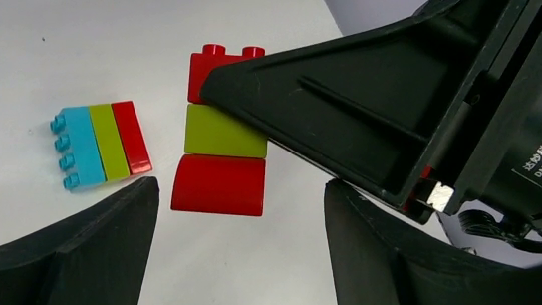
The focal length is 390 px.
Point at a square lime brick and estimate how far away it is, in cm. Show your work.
Location: (213, 135)
Edges: (225, 156), (227, 116)
Apparent size = √((227 − 225)² + (156 − 116)²) = 40 px
Real size ≈ 1.5 cm
Distance = focal length × real size / apparent size = 390 × 1.5 / 40 = 14.6 cm
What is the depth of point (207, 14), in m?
0.46
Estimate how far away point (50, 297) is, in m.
0.07
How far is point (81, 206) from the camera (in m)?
0.32
